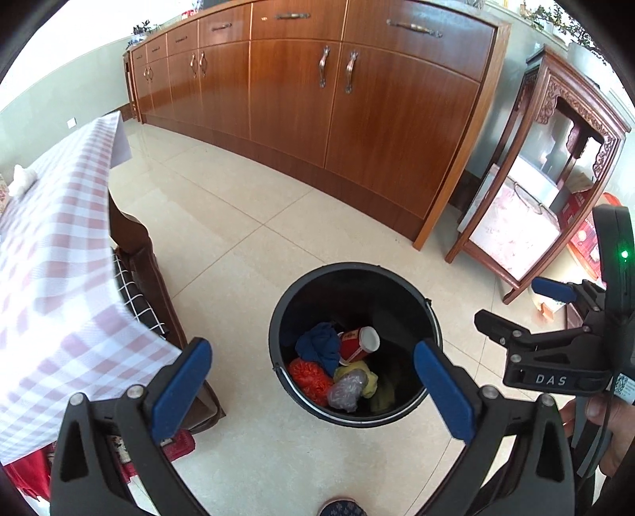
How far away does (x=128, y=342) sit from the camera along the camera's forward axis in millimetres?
99

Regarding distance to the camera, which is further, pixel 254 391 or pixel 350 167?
pixel 350 167

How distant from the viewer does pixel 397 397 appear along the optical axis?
32.4 cm

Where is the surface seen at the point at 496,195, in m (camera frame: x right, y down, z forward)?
(0.534, -0.215, 0.521)

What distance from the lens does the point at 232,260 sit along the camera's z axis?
0.66 m

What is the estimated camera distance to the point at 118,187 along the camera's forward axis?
0.86 metres

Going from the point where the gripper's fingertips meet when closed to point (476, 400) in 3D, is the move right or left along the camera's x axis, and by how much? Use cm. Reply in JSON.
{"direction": "right", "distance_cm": 5.5}

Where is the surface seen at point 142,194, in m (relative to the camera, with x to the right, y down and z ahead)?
(-0.724, -0.327, 0.825)

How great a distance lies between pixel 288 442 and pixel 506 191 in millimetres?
827

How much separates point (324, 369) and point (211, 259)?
1.435 ft

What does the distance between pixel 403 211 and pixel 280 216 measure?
0.40m

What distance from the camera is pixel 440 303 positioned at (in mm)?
632

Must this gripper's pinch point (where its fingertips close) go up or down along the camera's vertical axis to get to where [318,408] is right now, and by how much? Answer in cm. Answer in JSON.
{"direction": "down", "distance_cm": 11.9}

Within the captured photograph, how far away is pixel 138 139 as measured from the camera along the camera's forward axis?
122.6 cm

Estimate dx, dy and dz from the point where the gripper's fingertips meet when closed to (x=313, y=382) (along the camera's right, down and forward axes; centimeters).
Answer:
(0.6, 16.5, 27.2)

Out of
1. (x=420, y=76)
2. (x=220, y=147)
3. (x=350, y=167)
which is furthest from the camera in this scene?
(x=220, y=147)

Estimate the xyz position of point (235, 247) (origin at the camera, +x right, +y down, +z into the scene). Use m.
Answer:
(-0.221, -0.067, 0.685)

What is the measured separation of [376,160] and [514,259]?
54.6 centimetres

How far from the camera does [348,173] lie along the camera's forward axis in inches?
29.31

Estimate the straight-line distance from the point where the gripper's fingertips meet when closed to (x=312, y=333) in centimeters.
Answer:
35.1

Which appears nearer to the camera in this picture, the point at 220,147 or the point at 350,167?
the point at 350,167

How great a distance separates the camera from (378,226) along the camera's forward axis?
2.622ft

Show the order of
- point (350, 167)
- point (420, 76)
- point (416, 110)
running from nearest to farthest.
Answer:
point (420, 76) < point (416, 110) < point (350, 167)

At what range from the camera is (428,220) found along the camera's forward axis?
2.170 feet

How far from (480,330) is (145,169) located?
1381 millimetres

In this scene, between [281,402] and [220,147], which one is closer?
[281,402]

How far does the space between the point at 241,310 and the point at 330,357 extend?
25.2cm
